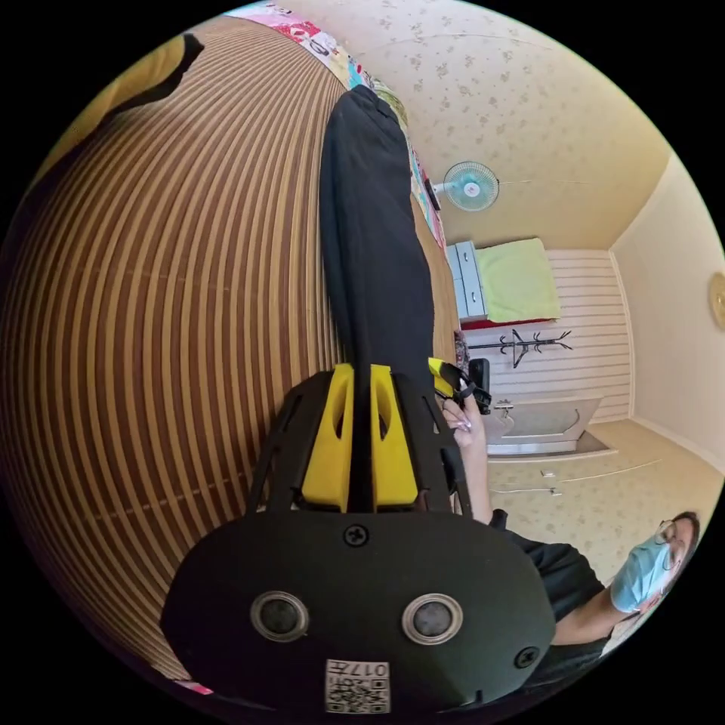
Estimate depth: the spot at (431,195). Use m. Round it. approx. 1.1 m
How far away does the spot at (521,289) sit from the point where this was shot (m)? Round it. approx. 2.0 m
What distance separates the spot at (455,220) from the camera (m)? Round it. approx. 1.8 m
